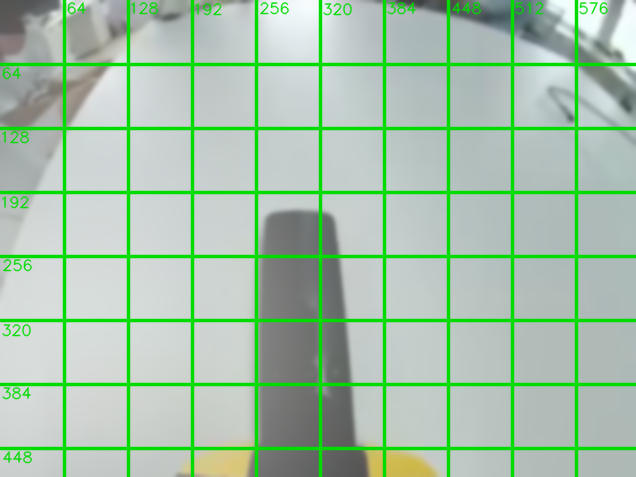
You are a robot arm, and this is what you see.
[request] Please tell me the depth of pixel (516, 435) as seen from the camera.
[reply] It's about 112 mm away.
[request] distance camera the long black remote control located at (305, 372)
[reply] 112 mm.
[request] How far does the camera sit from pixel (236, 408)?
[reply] It's about 118 mm away.
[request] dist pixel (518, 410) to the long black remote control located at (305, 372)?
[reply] About 112 mm.
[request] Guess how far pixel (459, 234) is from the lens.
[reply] Pixel (459, 234) sits about 179 mm away.
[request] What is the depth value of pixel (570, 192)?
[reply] Approximately 222 mm.
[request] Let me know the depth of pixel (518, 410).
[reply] Around 119 mm.
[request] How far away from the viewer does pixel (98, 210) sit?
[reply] Depth: 180 mm.
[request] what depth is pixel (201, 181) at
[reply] Depth: 195 mm.
